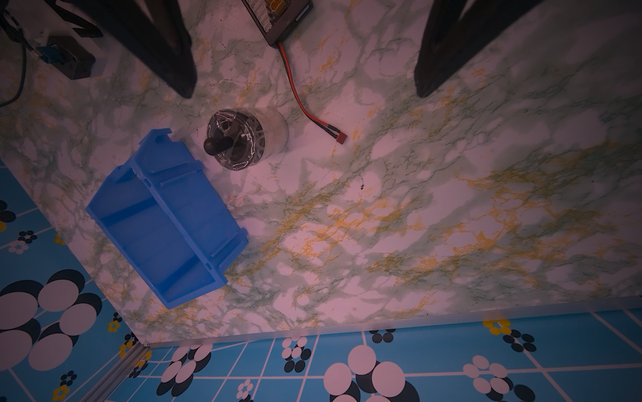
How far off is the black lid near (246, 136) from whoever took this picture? 24.8 centimetres.
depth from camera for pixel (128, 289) 62.1 centimetres.
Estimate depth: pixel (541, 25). 23.4 centimetres.
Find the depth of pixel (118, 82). 38.6 centimetres.
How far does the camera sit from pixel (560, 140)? 26.3 centimetres.
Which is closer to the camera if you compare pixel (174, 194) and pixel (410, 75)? Pixel (410, 75).
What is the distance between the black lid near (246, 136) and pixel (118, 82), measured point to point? 32.2 centimetres.
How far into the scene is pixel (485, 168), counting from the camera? 29.3 centimetres.
